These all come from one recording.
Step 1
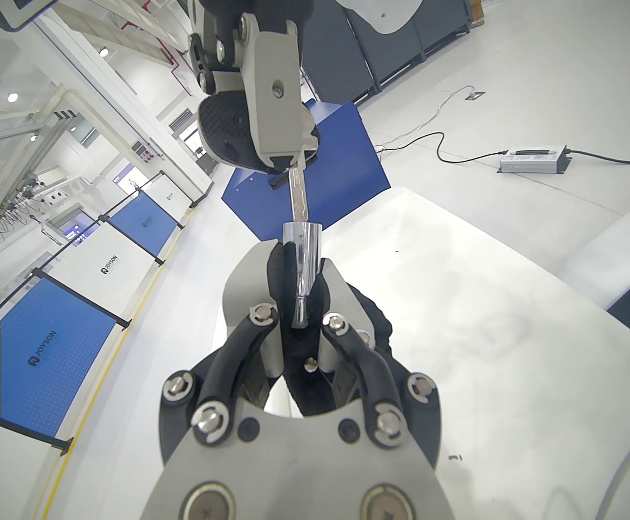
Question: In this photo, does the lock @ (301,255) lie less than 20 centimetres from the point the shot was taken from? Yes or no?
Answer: yes

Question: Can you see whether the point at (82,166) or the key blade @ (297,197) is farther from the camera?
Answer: the point at (82,166)

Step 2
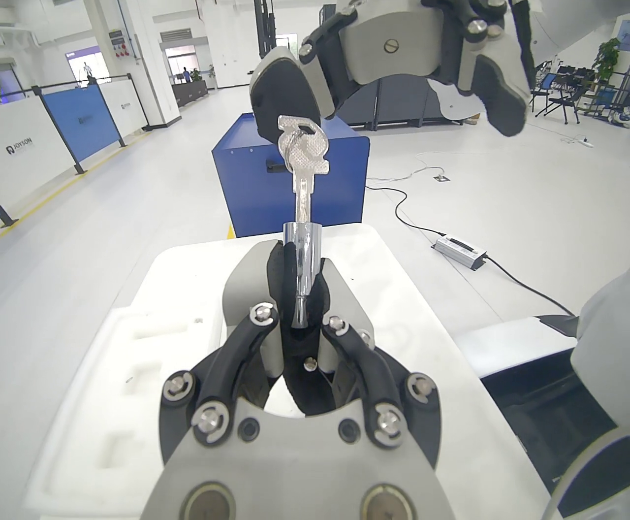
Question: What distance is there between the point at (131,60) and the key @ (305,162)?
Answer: around 633 centimetres

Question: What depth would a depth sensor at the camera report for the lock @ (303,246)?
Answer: around 11 centimetres

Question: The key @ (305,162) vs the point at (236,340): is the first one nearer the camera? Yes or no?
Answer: no

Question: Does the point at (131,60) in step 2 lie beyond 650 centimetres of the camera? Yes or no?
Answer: no

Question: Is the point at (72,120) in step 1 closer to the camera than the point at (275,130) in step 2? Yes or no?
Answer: no

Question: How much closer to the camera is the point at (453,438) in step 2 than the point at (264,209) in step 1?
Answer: 38 centimetres

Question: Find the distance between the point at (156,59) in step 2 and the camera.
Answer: around 438 centimetres

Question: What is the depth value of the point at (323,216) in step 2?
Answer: around 71 centimetres

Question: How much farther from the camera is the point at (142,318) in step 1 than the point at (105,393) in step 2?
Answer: 257 centimetres

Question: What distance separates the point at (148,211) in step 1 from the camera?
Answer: around 451 centimetres

